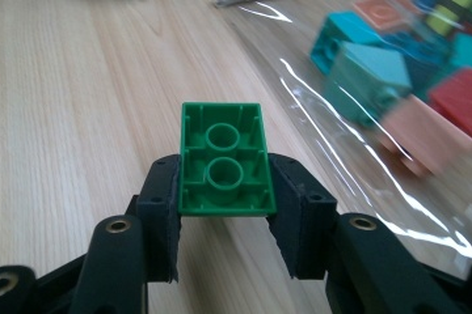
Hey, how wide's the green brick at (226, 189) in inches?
1.1 in.

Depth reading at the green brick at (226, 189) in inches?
3.3 in.

